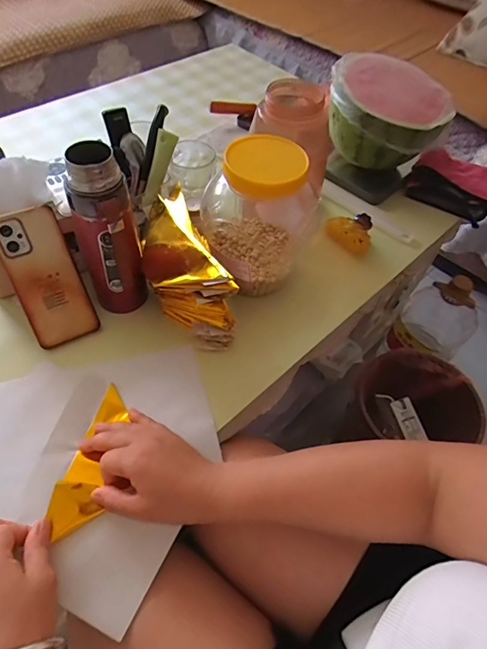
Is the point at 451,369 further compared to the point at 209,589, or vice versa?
the point at 451,369

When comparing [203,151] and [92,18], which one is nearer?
[203,151]

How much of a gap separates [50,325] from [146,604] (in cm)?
32.4

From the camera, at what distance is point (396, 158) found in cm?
67.3

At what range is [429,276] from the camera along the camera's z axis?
52.24 inches

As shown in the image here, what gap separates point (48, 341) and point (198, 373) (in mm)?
190

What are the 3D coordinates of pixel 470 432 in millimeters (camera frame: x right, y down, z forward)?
(413, 197, 762)

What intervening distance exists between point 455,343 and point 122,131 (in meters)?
0.88

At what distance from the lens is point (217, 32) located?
1.42m

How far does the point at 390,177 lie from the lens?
0.79 meters

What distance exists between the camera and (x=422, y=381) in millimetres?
838

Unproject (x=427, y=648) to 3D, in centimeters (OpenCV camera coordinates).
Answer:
(11.3, 19.9, 25.7)

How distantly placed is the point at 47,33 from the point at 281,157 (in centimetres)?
109.0

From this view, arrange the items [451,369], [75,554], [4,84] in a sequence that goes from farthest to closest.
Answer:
[4,84], [451,369], [75,554]

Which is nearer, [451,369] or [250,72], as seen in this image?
[451,369]

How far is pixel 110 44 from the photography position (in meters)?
1.29

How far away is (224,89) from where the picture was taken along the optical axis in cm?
94.5

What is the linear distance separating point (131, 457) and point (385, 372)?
61.8cm

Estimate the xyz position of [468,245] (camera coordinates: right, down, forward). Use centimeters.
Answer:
(61.0, -21.4, 113.7)

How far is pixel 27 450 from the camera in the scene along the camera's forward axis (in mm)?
437

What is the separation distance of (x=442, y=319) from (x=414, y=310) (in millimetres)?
65

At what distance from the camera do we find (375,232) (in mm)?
672

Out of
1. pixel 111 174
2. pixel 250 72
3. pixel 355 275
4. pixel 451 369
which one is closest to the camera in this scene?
pixel 111 174
